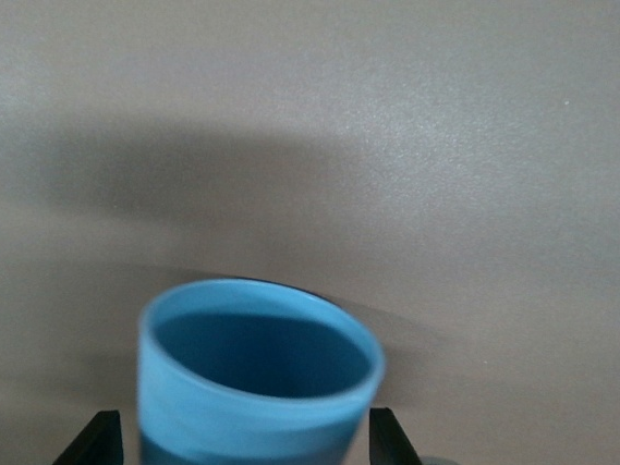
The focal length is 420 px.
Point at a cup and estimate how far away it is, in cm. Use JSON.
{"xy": [260, 376], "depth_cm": 17.4}
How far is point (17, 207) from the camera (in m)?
0.164
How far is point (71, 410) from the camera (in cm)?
18.3
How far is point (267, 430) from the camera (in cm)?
11.7
